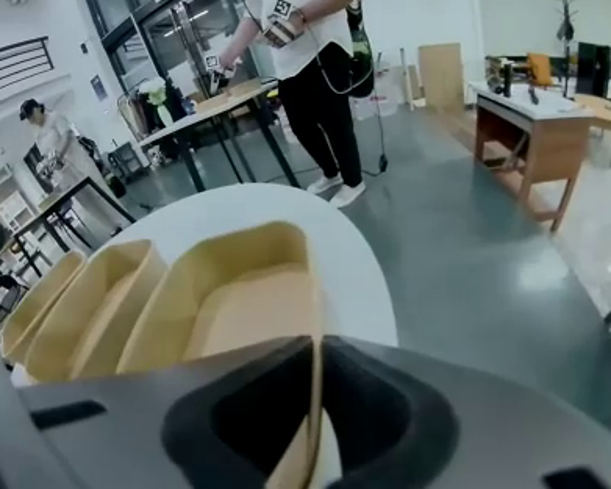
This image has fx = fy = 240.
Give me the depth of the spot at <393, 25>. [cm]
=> 211.3 centimetres
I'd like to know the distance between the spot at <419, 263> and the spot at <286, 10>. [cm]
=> 118.1 centimetres
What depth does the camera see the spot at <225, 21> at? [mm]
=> 2484 millimetres
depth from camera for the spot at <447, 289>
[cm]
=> 82.9 centimetres
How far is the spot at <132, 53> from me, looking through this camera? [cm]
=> 282.6 centimetres
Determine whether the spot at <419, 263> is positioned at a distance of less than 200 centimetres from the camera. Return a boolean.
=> true
